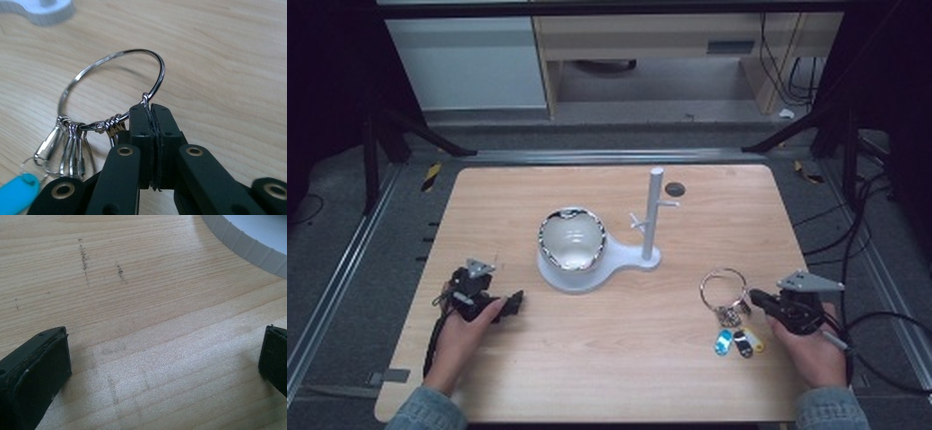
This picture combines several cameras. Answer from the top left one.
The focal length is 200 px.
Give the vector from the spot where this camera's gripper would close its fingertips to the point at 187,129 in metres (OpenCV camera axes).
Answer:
(0.032, 0.008, 0.037)

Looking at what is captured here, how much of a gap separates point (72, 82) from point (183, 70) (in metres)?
0.103

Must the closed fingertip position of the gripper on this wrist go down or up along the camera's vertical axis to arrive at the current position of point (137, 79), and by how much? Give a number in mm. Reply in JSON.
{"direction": "up", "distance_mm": 34}

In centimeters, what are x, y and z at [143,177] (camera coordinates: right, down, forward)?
(0.0, 3.0, 8.2)

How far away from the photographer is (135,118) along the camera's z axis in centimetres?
9.5

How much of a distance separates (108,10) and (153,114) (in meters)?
0.191

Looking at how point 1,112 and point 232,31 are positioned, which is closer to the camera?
point 1,112

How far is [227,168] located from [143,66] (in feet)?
0.364

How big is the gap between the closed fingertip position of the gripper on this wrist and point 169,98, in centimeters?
5.9

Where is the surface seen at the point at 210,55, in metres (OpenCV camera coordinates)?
(0.065, -0.051, 0.196)

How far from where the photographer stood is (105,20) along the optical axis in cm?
22.9

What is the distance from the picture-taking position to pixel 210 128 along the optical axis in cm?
15.0

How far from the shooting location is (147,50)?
197 millimetres

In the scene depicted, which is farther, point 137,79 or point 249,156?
point 137,79

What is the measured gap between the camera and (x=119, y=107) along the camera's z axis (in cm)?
15.9

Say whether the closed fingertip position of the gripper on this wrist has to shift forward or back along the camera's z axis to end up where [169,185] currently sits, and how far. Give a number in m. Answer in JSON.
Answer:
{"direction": "back", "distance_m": 0.030}

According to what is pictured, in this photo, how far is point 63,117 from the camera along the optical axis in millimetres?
150

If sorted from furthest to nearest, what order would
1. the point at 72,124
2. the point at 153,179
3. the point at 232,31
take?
the point at 232,31 → the point at 72,124 → the point at 153,179

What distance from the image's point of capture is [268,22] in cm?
22.9

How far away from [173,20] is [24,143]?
0.201 metres

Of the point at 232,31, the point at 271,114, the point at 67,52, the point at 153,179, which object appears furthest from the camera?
the point at 232,31

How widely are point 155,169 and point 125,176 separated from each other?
2.9 cm

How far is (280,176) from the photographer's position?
13.3 cm

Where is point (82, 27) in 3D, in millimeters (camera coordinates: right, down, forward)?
(-70, -93, 221)

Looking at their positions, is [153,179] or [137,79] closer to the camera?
[153,179]

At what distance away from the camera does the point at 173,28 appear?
221 millimetres

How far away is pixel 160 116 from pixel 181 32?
0.151 m
